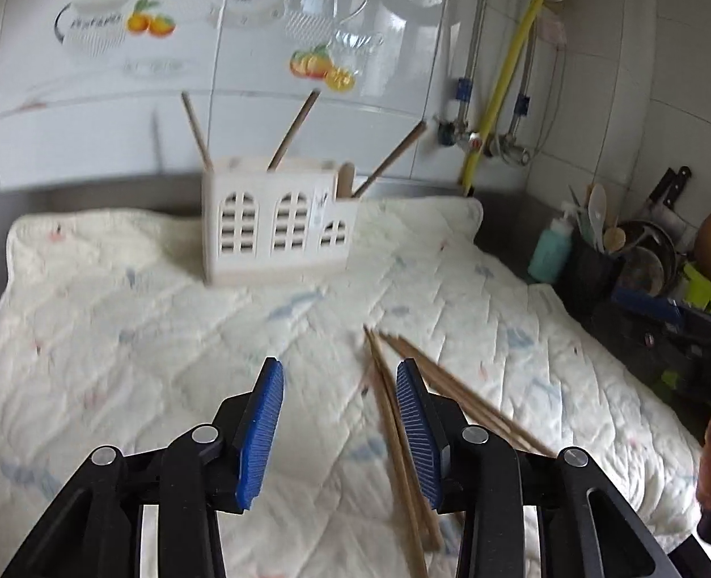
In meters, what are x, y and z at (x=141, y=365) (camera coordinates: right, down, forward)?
(-0.191, 0.070, 0.266)

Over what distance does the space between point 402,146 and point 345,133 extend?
0.459ft

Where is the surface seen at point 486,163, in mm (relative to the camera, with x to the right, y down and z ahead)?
(258, -243, 619)

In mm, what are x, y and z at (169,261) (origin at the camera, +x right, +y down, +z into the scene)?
(-245, -35, 414)

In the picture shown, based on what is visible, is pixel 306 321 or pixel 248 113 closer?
pixel 306 321

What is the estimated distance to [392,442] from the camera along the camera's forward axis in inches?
10.16

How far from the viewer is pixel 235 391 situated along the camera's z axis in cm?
27.2

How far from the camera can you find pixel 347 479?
0.226m

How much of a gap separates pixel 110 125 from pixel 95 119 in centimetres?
2.4

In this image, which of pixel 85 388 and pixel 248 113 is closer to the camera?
pixel 85 388

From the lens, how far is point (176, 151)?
1.289 ft

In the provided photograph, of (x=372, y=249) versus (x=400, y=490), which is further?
(x=372, y=249)

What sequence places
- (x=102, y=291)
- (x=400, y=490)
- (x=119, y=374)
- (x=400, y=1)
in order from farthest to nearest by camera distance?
(x=400, y=1) > (x=102, y=291) > (x=119, y=374) > (x=400, y=490)

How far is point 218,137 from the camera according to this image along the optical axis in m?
0.408

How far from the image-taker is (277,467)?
0.729 feet

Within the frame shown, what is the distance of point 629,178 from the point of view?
0.620 meters

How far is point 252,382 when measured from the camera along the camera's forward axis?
286 mm

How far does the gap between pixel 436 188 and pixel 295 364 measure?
1.389 ft

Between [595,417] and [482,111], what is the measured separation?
0.530 meters

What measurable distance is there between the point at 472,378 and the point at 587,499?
0.302 m

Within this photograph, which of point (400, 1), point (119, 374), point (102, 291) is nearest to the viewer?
point (119, 374)

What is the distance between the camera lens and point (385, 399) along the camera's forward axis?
29.7 cm

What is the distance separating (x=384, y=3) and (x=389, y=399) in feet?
1.706
